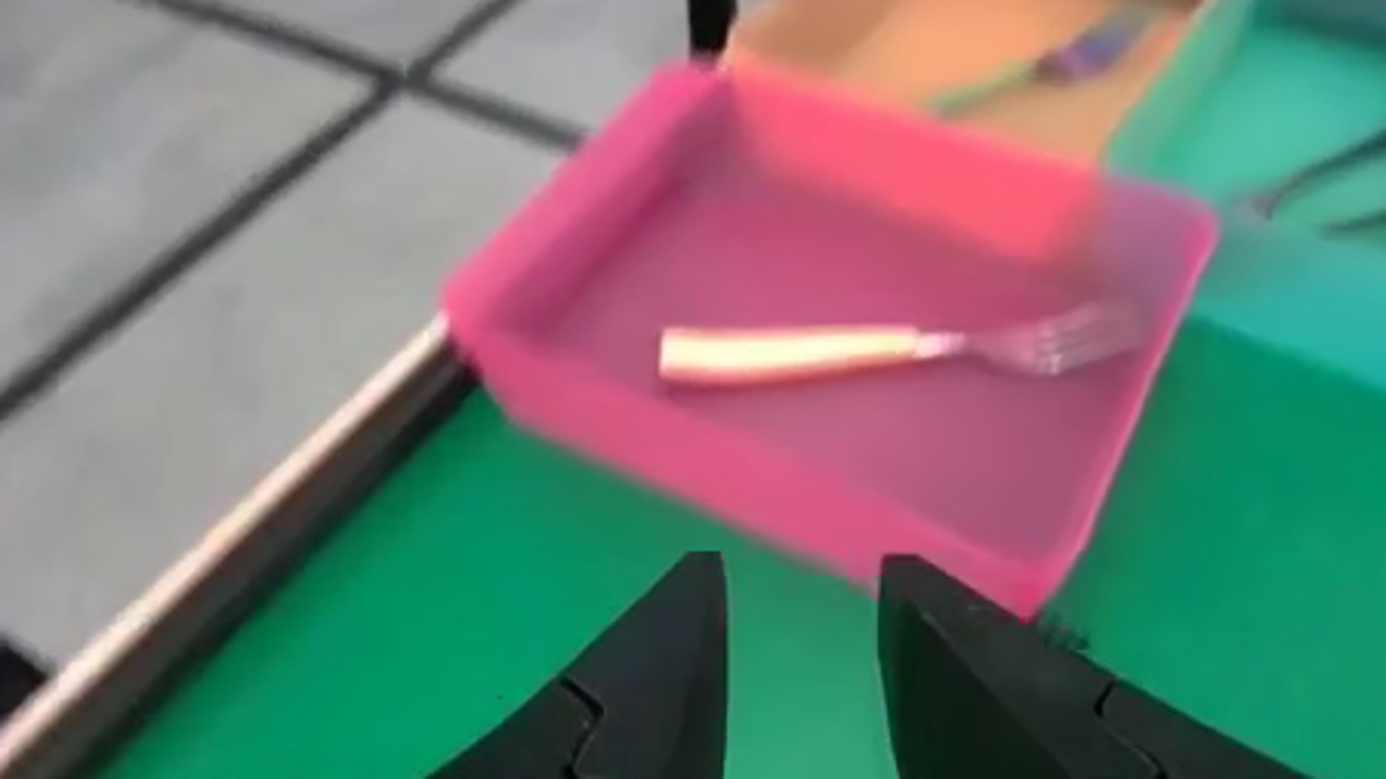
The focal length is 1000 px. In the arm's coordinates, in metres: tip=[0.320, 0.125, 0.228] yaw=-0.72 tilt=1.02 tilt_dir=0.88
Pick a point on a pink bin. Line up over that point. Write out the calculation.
Pink bin: at (771, 204)
Going straight down, the gripper lands: below the picture
Error right in the picture ≈ 0.007 m
Error up in the picture ≈ 0.343 m
Picture right, in the arm's axes = (cos(yaw), sin(yaw)) = (cos(-0.72), sin(-0.72)) = (0.752, -0.659)
Picture up, in the arm's axes = (-sin(yaw), cos(yaw)) = (0.659, 0.752)
Move = error right * picture right + error up * picture up = 0.007 * (0.752, -0.659) + 0.343 * (0.659, 0.752) = (0.231, 0.253) m
New position = tip + move = (0.320, 0.125) + (0.231, 0.253) = (0.551, 0.378) m
Length of the move = sqrt(0.231^2 + 0.253^2) = 0.343 m
Lined up before the move (within 0.02 m)? 0.343 >= 0.02, so no
